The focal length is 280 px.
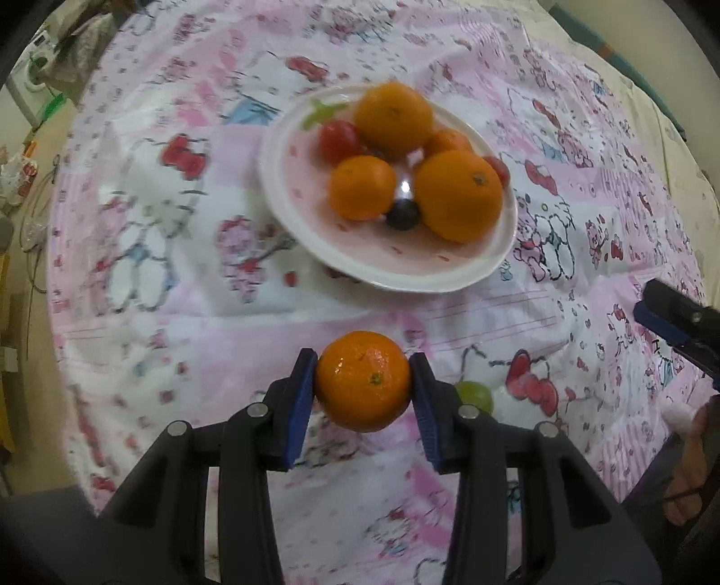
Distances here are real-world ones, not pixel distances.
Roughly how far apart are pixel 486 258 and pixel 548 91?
15.21 inches

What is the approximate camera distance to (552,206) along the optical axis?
215mm

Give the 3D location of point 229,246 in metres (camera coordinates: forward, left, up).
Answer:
(0.154, 0.081, 0.026)

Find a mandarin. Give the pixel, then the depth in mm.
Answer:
(363, 380), 98 mm

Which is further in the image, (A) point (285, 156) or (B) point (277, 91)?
(B) point (277, 91)

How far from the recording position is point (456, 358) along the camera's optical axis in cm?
17.1

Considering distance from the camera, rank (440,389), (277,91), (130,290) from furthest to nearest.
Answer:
(277,91) > (130,290) > (440,389)

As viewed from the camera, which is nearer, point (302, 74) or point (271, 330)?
point (271, 330)

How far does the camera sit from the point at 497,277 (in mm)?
187

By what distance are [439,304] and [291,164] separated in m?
0.140

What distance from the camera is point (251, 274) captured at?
156 millimetres

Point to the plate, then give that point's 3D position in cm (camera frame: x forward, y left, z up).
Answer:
(405,281), at (15.3, -2.4, 0.4)

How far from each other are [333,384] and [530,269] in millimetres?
182

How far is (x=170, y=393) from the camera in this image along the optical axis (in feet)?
0.392

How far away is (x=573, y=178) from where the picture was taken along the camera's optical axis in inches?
9.52

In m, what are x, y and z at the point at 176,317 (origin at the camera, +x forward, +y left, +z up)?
(0.135, 0.108, -0.017)

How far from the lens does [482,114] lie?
0.244 m

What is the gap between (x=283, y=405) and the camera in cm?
8.3

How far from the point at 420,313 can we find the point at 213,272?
0.433 ft
